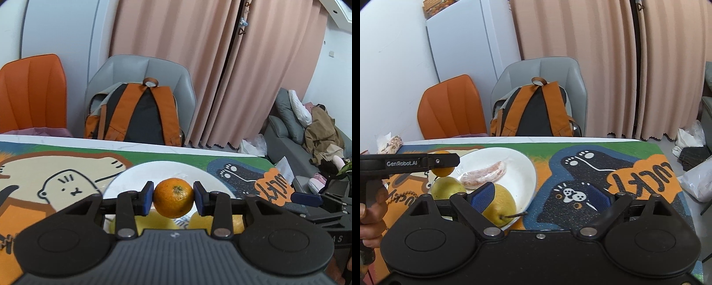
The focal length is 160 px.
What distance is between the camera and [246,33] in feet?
3.61

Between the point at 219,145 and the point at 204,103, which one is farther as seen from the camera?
the point at 219,145

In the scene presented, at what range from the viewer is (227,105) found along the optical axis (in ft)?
5.03

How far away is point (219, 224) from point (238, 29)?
157.6cm

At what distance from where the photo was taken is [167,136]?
0.58 meters

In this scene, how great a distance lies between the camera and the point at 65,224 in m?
0.06

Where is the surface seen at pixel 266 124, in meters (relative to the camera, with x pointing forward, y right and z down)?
(1.853, 1.183, -0.271)

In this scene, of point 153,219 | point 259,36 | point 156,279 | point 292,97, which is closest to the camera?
point 156,279

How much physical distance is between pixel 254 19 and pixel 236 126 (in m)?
1.21

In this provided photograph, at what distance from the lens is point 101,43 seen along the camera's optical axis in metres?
0.70

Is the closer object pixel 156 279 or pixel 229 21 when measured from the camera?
pixel 156 279

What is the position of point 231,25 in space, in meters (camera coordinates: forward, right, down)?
(1.043, 0.485, -1.021)

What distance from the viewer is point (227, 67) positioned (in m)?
1.31

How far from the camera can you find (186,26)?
1051 millimetres

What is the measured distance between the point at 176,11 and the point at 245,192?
1333mm

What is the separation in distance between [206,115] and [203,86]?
29.4 cm

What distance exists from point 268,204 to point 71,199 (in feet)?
0.85

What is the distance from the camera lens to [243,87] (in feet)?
4.74

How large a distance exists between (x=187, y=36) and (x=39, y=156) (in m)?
1.30

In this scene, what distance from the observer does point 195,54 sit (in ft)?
3.96

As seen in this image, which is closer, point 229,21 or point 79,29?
point 79,29

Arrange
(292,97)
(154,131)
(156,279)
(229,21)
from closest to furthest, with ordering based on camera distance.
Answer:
(156,279) → (154,131) → (229,21) → (292,97)

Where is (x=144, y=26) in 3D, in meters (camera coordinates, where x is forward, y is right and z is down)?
(1.012, -0.231, -0.934)
